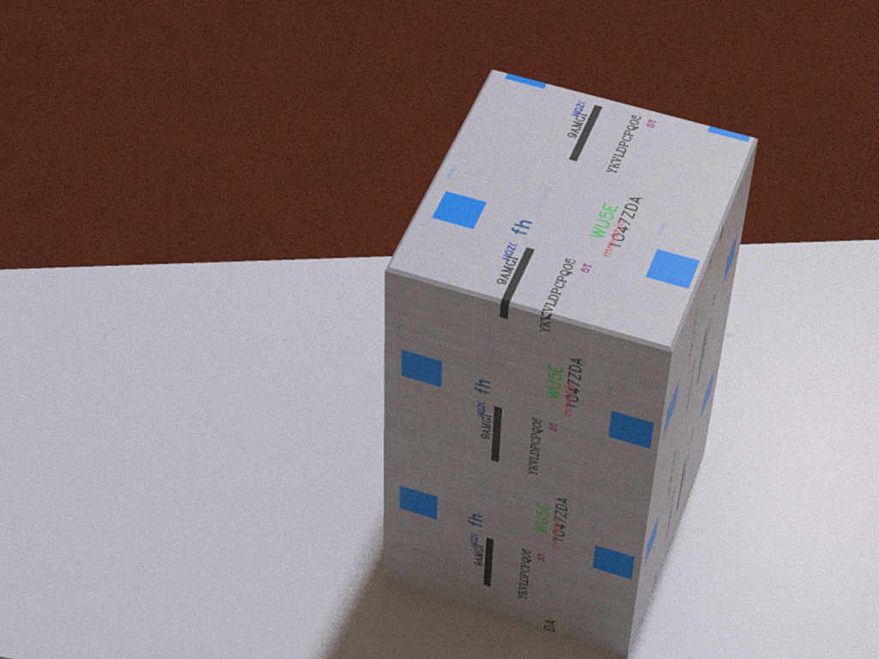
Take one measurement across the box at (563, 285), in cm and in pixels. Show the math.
True size: about 14.0 cm
Edge pixels: (479, 609), (612, 101)
Apparent size = sqrt((612 - 479)^2 + (609 - 101)^2) = 525 px
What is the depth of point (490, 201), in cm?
53.6
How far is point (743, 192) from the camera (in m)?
0.556
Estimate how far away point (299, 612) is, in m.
0.604
